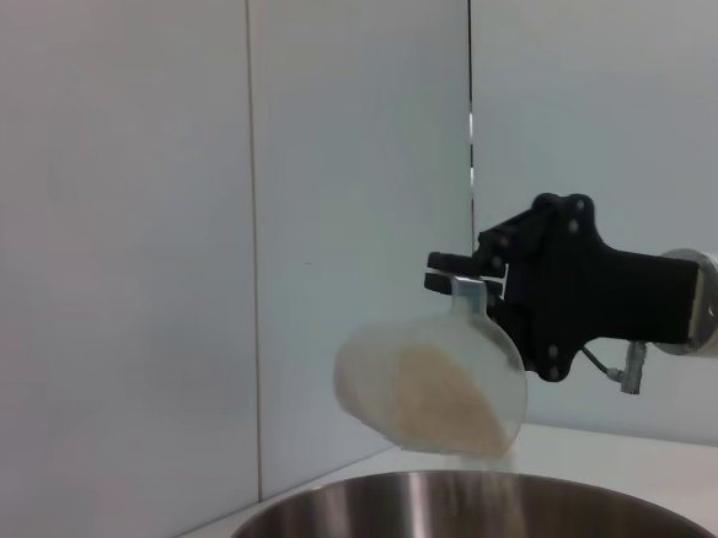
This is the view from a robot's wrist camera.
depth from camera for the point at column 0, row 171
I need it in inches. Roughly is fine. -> I'd estimate 19 inches.
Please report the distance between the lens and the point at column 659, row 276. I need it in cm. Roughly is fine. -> It's 37 centimetres away.
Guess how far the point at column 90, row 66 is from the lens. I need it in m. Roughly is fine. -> It's 0.52 metres away.
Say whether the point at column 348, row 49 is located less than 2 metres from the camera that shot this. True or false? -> True.
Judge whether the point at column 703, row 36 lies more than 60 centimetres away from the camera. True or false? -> True.
